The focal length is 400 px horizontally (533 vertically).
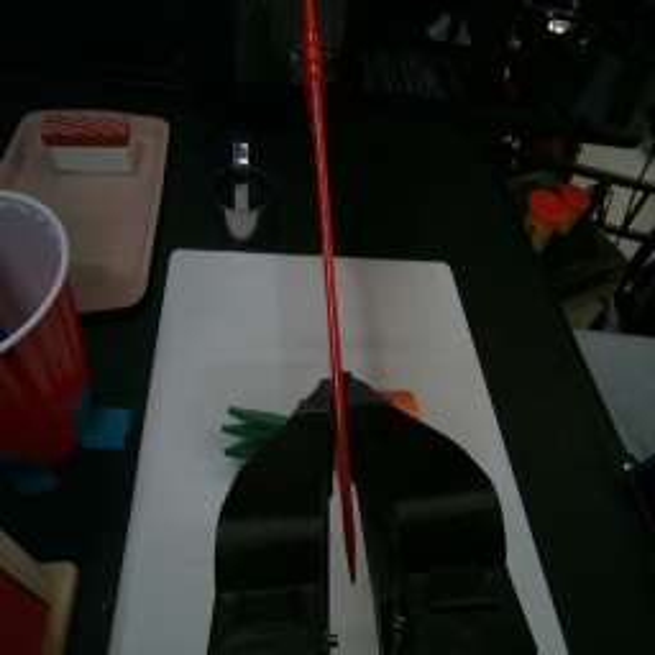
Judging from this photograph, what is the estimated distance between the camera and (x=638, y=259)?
1.22 m

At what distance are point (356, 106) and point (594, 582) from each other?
477 millimetres

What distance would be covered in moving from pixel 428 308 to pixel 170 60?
16.99 inches

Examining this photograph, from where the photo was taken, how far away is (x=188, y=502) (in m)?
0.28

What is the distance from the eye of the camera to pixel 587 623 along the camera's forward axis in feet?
0.91

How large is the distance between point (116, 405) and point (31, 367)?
0.10 meters

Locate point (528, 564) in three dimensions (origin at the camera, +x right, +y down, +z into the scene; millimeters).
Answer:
(146, 128, 291)

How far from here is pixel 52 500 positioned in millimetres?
264

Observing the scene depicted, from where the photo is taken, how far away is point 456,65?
1.889ft

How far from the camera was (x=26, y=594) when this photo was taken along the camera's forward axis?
20.5cm

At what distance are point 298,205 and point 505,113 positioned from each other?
33.0cm

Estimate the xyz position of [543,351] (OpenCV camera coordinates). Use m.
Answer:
(0.212, 0.015, 0.392)

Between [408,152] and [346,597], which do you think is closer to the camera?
[346,597]

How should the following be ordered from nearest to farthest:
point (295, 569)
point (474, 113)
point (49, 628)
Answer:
1. point (295, 569)
2. point (49, 628)
3. point (474, 113)

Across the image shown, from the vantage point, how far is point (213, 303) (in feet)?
1.19

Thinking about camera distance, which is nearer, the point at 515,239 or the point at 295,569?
the point at 295,569

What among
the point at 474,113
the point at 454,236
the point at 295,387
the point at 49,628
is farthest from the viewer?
the point at 474,113

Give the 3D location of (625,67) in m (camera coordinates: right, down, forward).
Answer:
(0.366, -0.244, 0.490)

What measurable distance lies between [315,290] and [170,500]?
18.8 centimetres

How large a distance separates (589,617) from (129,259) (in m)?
0.43

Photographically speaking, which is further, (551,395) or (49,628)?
(551,395)

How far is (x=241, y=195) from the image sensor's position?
415mm

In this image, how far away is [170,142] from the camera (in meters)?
0.47
